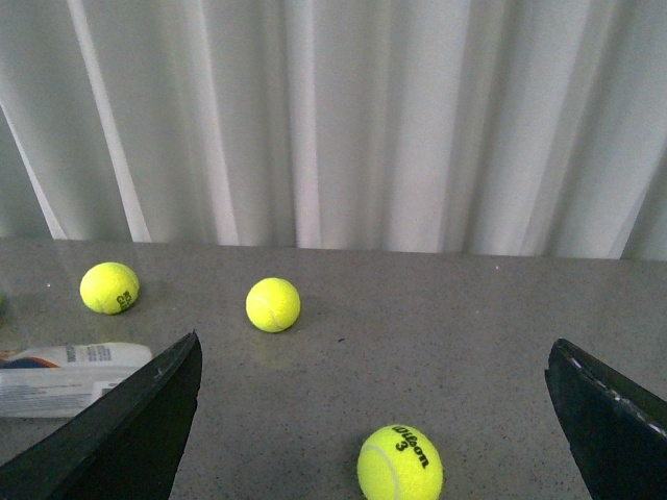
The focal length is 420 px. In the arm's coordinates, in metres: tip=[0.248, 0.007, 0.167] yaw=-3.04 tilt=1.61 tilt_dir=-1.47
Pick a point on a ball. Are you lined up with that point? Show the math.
Ball: pixel (399, 466)
Where the gripper would land if it went straight down: below the image
Offset right in the image ≈ 0.034 m
Offset up in the image ≈ 0.119 m
Image right, in the arm's axes = (cos(yaw), sin(yaw)) = (cos(-3.04), sin(-3.04)) = (-0.995, -0.101)
Image up, in the arm's axes = (-sin(yaw), cos(yaw)) = (0.101, -0.995)
Move = offset right × image right + offset up × image up = 0.034 × (-0.995, -0.101) + 0.119 × (0.101, -0.995) = (-0.022, -0.122) m
Goal = tip + move = (0.248, 0.007) + (-0.022, -0.122) = (0.226, -0.115) m
Length of the move = √((-0.022)² + (-0.122)²) = 0.124 m
Lined up (within 0.02 m)? 0.124 ≥ 0.02, so no
